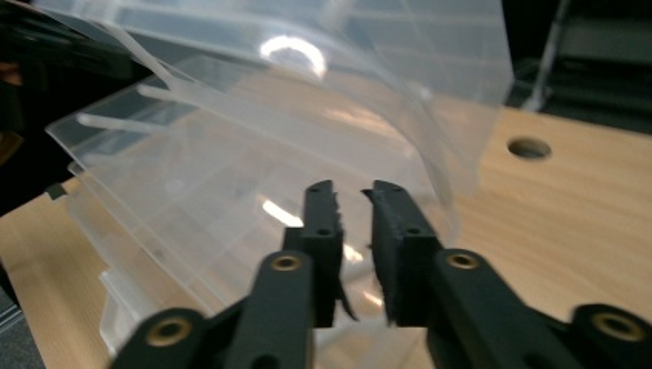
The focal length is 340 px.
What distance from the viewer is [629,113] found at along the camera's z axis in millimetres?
1448

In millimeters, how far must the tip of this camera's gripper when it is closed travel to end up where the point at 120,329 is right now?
236

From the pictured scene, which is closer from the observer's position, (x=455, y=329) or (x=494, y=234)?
(x=455, y=329)

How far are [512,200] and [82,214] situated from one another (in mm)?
433

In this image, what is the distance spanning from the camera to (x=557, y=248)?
1.028 feet

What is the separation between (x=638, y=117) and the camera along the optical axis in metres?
1.416

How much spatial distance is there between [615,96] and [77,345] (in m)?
2.098

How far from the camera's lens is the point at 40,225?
1.496 feet

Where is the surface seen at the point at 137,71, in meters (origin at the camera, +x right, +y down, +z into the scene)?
(-0.176, -0.106, 0.311)

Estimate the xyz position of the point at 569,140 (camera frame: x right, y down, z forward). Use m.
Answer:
(0.310, -0.056, 0.421)

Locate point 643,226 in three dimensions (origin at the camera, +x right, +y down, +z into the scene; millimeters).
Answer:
(302, 40, 316)

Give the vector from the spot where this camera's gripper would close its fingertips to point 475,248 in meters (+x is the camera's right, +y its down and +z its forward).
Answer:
(0.139, 0.056, 0.214)

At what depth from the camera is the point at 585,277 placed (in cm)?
28.8

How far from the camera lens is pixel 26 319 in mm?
345

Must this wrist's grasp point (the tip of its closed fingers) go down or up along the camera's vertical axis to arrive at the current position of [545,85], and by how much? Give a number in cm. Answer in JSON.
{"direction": "up", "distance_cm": 46.2}

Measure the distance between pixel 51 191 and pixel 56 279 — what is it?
0.199 m

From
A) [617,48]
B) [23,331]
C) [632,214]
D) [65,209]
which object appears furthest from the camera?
[617,48]

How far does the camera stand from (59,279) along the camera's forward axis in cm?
38.0

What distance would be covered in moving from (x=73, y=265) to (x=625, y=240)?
58.5cm

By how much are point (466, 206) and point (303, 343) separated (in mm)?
354

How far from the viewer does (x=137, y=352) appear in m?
0.050

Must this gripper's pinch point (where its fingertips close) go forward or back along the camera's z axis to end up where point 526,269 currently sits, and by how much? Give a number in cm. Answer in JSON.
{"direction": "forward", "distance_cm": 18.9}

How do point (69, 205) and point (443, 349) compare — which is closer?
point (443, 349)

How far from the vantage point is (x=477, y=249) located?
0.324 metres

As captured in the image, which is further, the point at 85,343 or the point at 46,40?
the point at 85,343

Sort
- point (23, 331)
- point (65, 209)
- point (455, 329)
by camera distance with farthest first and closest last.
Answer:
point (23, 331)
point (65, 209)
point (455, 329)

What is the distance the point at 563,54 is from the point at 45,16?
1738mm
